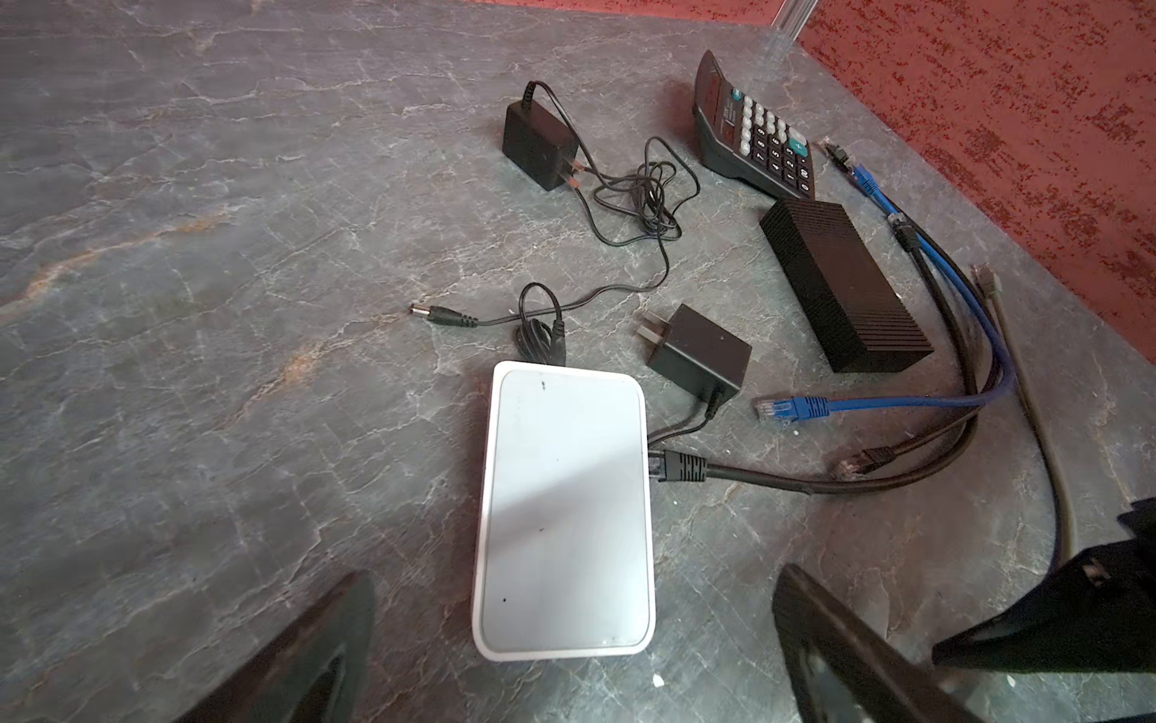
If a detector's box for the black adapter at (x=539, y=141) landed squarely on the black calculator, is the box displaced to the left or right of where it belongs? Answer: right
In which direction, rightward or leftward from the camera, would a sideways sweep of the black calculator bring it into contact with the black adapter? Answer: leftward
